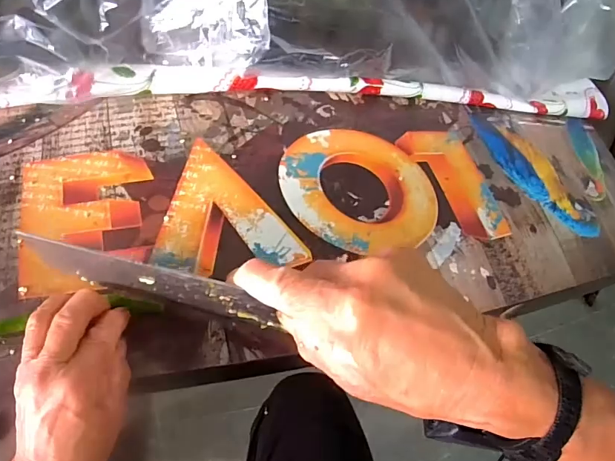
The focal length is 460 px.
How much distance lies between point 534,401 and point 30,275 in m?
0.332

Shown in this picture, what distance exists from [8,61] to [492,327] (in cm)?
41.9

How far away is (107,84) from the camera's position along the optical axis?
382 mm

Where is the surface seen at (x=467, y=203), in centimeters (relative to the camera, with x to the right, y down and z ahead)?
(16.4, -2.9, 44.1)

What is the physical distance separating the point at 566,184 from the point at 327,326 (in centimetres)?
48.7

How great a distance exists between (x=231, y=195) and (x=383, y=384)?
22.1 centimetres

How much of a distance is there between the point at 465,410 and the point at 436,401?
0.055ft

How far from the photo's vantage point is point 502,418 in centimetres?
19.2

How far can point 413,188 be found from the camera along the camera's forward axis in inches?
16.94

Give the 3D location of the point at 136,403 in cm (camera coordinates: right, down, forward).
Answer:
(-33.2, 35.1, 82.5)

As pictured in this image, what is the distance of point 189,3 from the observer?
1.169ft

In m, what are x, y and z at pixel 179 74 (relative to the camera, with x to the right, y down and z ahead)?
(-0.112, -0.150, 0.403)

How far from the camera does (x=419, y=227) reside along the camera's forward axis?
404 millimetres

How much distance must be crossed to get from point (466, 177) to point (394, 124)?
0.306ft

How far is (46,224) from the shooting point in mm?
312

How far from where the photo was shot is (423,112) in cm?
50.5

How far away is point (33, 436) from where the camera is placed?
20.6 cm

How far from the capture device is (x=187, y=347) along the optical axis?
0.957ft
